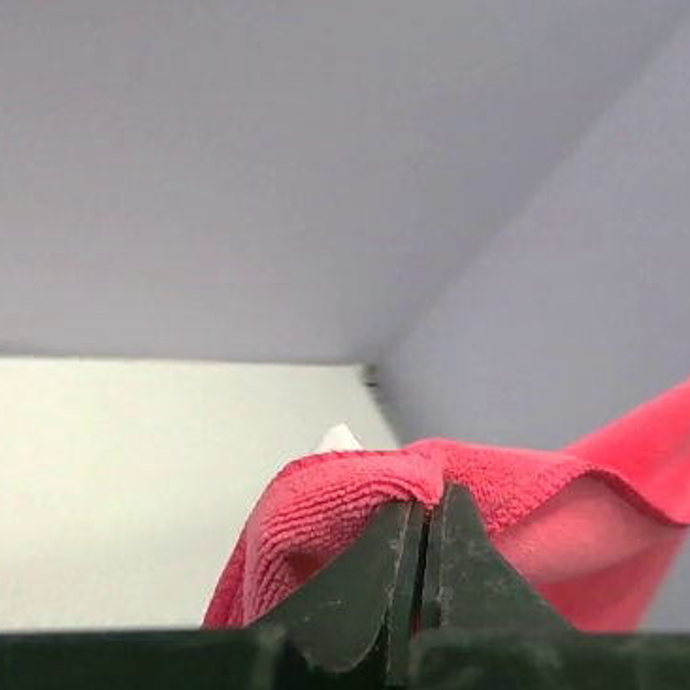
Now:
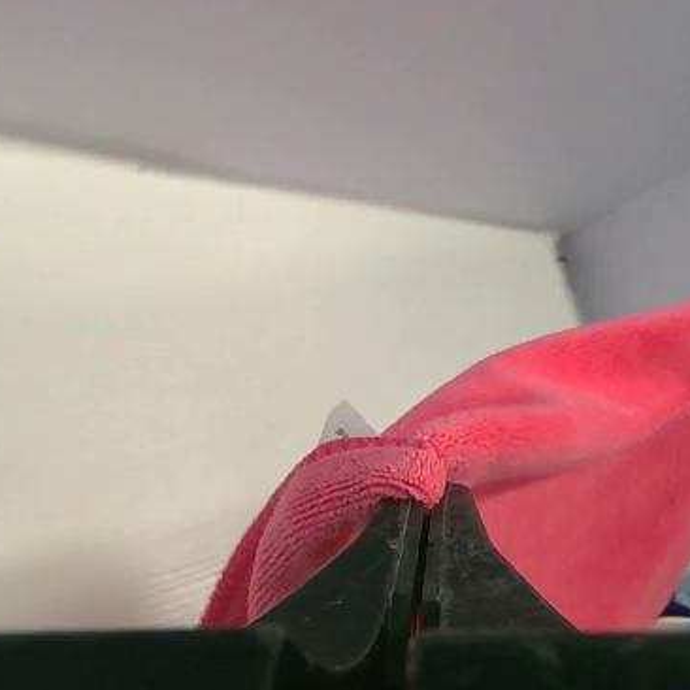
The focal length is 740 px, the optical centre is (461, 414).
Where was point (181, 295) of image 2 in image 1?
[7, 439]
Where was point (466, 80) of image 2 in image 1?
[209, 253]
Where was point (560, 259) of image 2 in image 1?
[370, 384]
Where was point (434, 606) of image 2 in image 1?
on the gripper
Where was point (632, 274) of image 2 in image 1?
[430, 383]
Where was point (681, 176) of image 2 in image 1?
[445, 299]
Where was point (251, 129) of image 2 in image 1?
[52, 314]
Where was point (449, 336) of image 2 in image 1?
[260, 450]
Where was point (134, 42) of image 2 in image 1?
out of view
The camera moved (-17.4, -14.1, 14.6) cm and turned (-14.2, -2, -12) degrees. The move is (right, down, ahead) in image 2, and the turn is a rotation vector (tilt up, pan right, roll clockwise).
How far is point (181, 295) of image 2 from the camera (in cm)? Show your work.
Match in image 1: (7, 439)
Lens distortion: small
With the camera's turn undone = (7, 439) rotated by (14.2, 2, 12) degrees = (49, 160)
Shift in y = 160 - 295 = -135 px
Pixels from centre = 160 - 414 = -254 px
Depth = (focal length · move down - pixels from centre · move ahead) / shift = (740 · (-14.1) - (-254) · 14.6) / (-135) = (-10434 - (-3708.4)) / (-135) = -6725.6 / (-135) = 49.8 cm
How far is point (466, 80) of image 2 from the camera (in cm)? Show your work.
Match in image 1: (209, 253)
Lens distortion: small
With the camera's turn undone = (209, 253) rotated by (14.2, 2, 12) degrees = (276, -3)
Shift in x = 276 - 466 = -190 px
Pixels from centre = 276 - 461 = -185 px
Depth = (focal length · move right - pixels from centre · move ahead) / shift = (740 · (-17.4) - (-185) · 14.6) / (-190) = (-12876 - (-2701)) / (-190) = -10175 / (-190) = 53.6 cm
